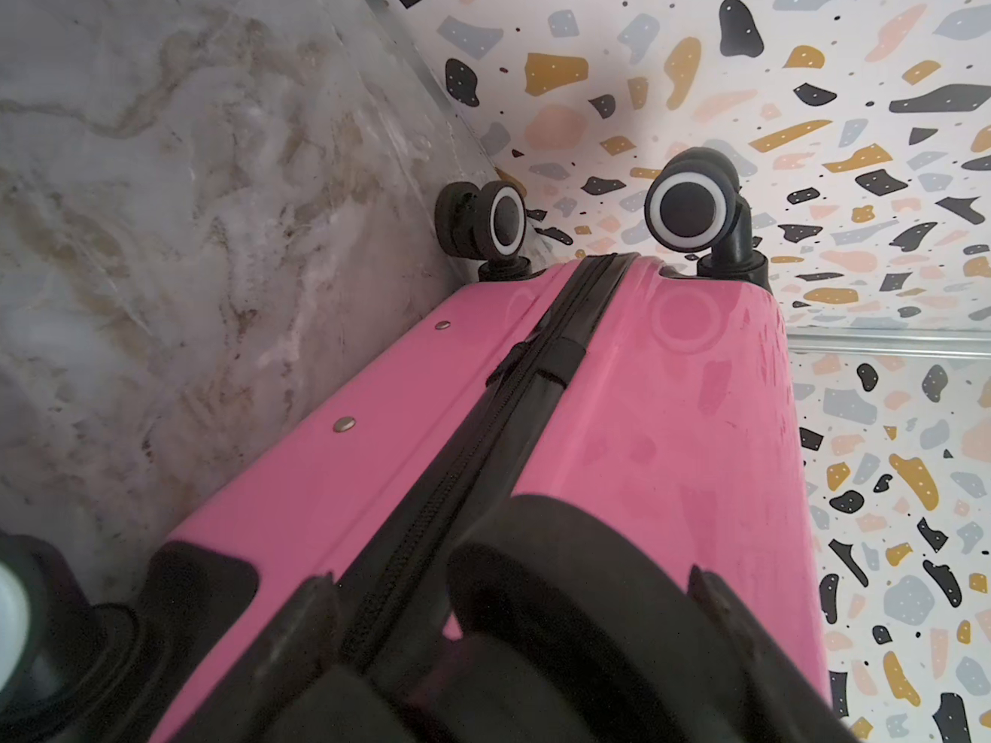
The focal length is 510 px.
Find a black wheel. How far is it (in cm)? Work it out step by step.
Location: (691, 207)
Endpoints: (659, 175), (730, 227)
Size in the image = sqrt((730 - 659)**2 + (227 - 175)**2) = 88 px
True size ~ 4.8 cm
Distance = focal length * true size / size in the image = 510 * 4.8 / 88 = 27.8 cm
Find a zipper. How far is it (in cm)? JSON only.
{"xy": [550, 354], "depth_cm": 22.7}
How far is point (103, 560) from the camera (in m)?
0.179
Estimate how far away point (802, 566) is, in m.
0.151
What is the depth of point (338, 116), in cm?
27.5
